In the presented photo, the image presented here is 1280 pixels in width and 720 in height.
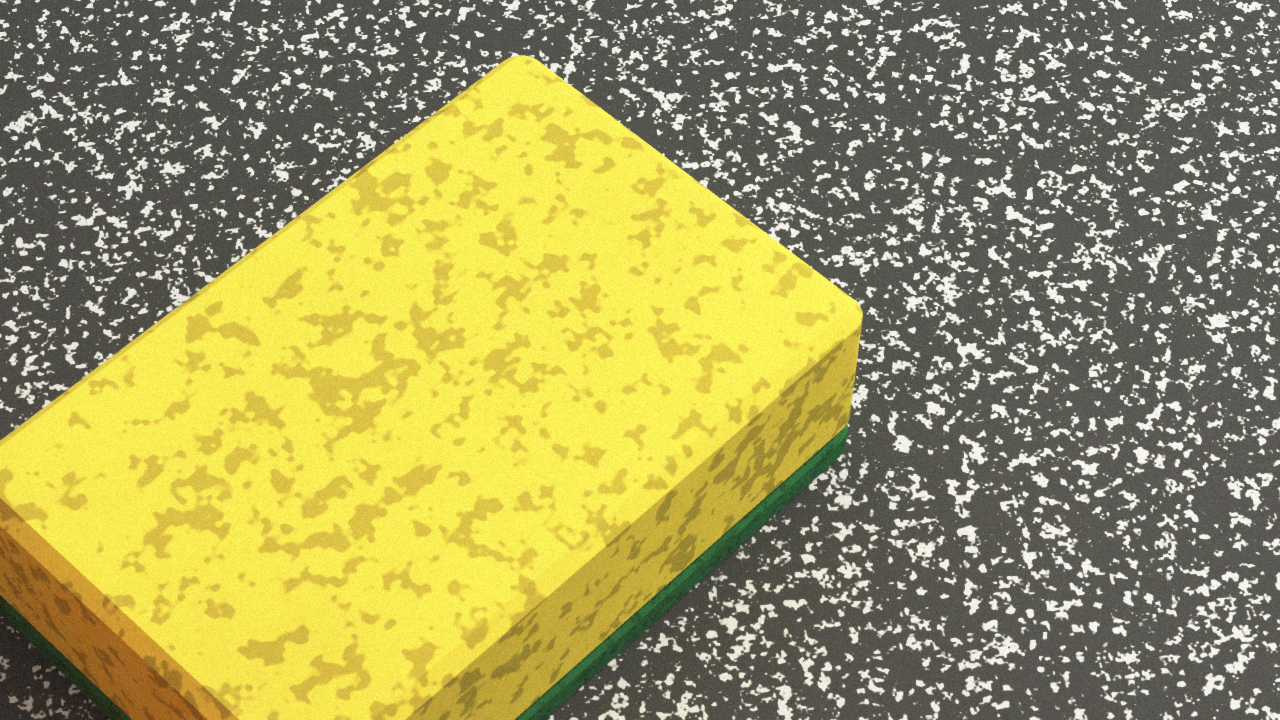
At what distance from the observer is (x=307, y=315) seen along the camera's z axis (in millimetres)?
390

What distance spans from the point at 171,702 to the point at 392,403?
4.7 centimetres

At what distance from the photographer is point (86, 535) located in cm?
37.0

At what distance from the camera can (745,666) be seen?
15.70 inches

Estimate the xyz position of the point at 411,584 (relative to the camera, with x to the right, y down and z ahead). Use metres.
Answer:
(-0.028, 0.027, 0.367)

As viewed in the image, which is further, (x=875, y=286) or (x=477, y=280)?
(x=875, y=286)

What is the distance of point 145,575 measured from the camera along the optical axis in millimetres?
367

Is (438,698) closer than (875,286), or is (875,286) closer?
(438,698)

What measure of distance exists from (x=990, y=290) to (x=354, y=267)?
97mm

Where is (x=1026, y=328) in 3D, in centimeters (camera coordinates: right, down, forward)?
(5.5, -0.4, 43.1)

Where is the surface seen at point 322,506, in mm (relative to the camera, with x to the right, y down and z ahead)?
(-39, 18, 373)

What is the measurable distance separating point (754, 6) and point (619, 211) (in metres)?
0.077

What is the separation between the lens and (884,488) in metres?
0.415

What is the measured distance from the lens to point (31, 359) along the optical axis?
425 mm

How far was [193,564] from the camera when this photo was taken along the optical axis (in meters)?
0.368

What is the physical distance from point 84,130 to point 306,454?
9.5cm

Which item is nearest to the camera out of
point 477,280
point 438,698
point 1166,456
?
point 438,698

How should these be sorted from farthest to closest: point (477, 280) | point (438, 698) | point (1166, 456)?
point (1166, 456)
point (477, 280)
point (438, 698)

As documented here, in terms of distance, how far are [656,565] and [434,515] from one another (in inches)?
1.30

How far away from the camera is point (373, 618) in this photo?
36.4 cm

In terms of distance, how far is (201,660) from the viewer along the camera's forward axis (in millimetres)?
360

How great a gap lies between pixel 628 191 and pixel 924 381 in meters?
0.054
